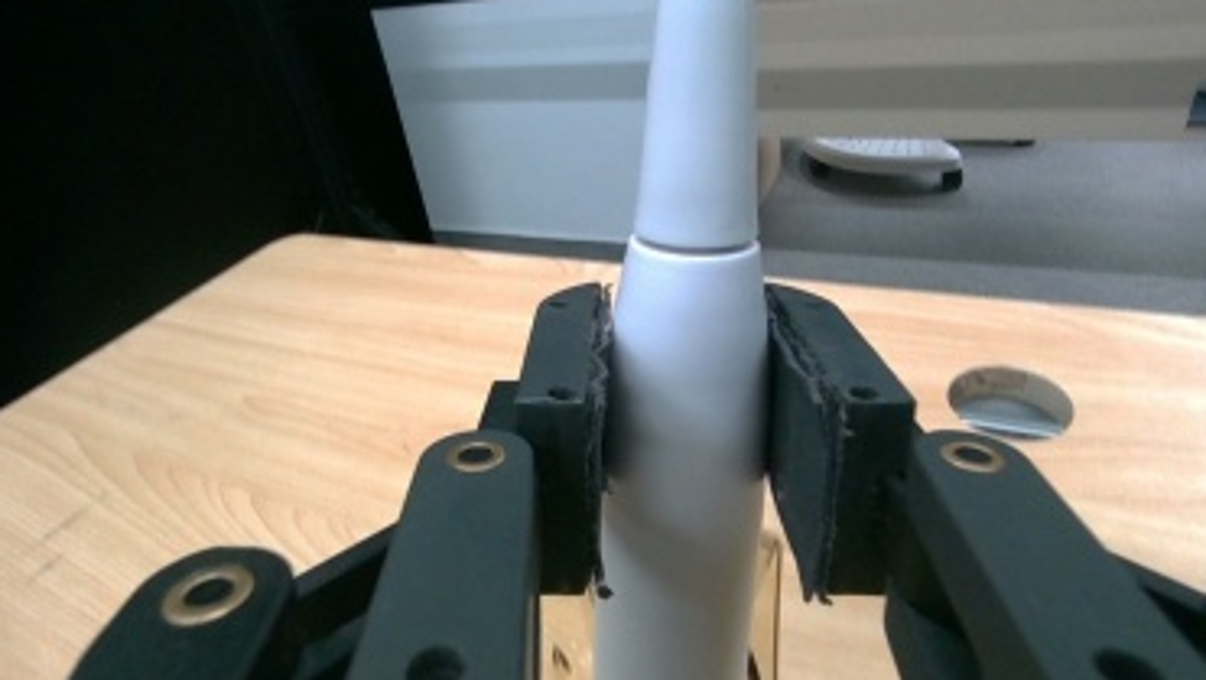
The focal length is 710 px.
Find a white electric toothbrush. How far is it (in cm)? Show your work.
Position in the image: (684, 457)
Edges: (619, 296), (762, 303)
Size in pixels = √((762 - 619)² + (303 - 296)²) = 143 px
Real size ≈ 1.8 cm
Distance = focal length × real size / size in pixels = 710 × 1.8 / 143 = 8.9 cm
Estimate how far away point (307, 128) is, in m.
1.428
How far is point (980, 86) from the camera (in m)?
1.124
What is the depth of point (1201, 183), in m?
1.473
